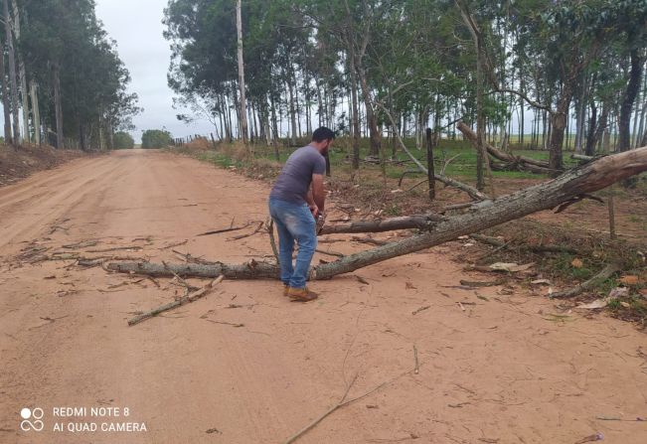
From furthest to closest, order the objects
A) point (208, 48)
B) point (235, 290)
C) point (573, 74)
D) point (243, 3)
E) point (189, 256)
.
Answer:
point (208, 48) > point (243, 3) > point (573, 74) > point (189, 256) > point (235, 290)

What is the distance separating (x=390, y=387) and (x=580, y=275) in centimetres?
286

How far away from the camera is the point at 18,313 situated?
438cm

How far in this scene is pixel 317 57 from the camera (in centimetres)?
2956

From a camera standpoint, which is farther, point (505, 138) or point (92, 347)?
point (505, 138)

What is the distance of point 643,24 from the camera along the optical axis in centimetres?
1051

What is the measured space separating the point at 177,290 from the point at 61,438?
2357 millimetres

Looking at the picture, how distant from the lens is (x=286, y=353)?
3.67m

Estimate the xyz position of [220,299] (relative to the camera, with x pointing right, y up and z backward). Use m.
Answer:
(-1.04, -0.78, -4.78)

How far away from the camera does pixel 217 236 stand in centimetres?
741

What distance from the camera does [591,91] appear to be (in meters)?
25.0

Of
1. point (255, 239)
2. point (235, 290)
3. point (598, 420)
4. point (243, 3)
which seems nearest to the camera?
point (598, 420)

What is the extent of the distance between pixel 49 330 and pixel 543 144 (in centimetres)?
4117

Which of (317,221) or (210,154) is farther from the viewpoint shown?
(210,154)

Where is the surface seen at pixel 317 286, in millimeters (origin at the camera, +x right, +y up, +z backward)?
(-65, -703, -5160)

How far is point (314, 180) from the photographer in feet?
15.4

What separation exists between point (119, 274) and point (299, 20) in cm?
1360

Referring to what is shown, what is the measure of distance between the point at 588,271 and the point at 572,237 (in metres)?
1.02

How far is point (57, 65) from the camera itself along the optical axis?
1357 inches

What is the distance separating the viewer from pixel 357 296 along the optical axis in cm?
482

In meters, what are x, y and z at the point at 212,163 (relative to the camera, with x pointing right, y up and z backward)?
(-5.62, 2.96, -23.92)

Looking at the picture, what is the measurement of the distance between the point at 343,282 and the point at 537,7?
14623 millimetres
